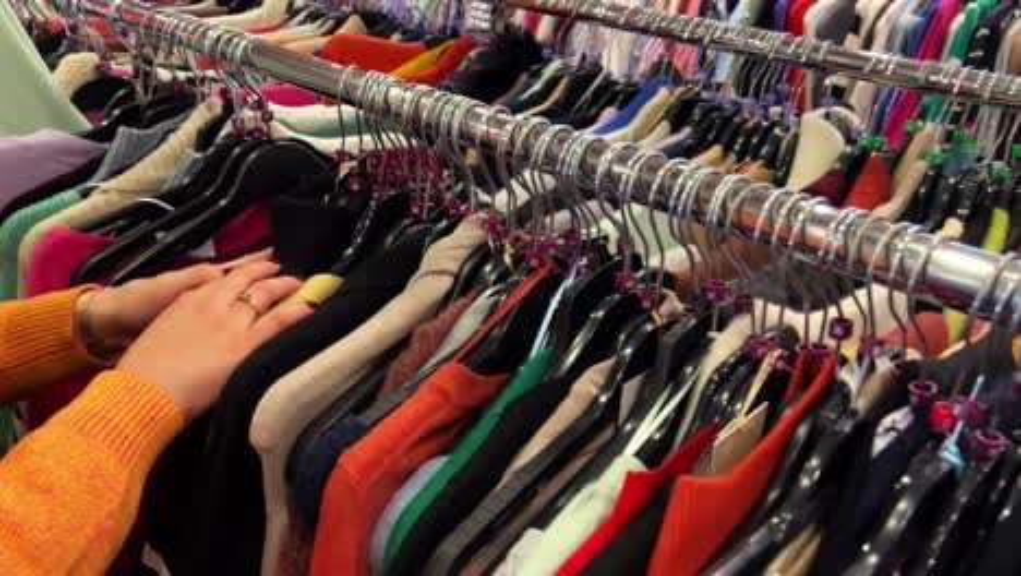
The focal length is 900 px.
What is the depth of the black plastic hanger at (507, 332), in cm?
66.4
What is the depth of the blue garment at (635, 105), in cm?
115.3
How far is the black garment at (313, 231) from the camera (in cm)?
79.3
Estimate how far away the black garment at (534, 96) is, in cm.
128.4
